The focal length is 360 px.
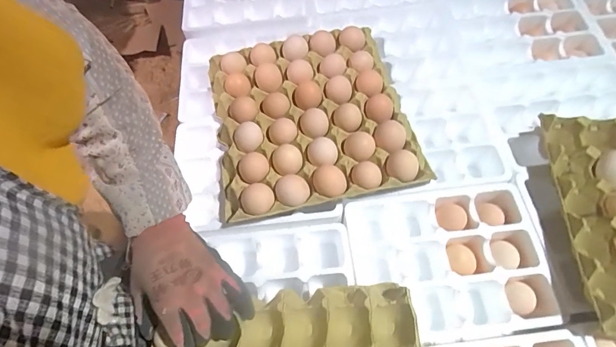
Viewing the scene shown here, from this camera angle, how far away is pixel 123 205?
0.354m

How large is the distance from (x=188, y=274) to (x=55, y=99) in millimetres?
192

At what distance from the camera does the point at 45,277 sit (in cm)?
21.0

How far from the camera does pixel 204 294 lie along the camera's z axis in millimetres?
361

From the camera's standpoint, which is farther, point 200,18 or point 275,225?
point 200,18

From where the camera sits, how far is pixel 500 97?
22.49 inches

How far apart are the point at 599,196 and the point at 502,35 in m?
0.327

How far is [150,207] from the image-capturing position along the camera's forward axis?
357 millimetres

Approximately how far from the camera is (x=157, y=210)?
36.4 cm

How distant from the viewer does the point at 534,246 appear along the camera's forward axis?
0.468 m

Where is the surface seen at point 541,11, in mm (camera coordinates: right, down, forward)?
(427, -295, 656)

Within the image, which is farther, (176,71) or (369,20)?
(176,71)

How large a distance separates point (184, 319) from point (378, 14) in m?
0.585

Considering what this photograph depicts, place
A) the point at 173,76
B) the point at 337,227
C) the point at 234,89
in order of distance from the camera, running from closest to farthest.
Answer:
the point at 337,227 < the point at 234,89 < the point at 173,76

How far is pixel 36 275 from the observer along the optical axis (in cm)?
20.5

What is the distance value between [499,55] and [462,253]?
35.1 centimetres

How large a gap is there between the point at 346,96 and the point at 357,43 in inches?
3.95

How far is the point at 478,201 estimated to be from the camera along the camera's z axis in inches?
20.68

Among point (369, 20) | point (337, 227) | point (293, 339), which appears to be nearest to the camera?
point (293, 339)

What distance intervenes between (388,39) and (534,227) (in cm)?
38.0

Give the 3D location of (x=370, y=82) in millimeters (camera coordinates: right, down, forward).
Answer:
(95, -139, 551)

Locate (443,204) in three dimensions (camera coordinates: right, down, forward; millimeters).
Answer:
(196, 45, 519)
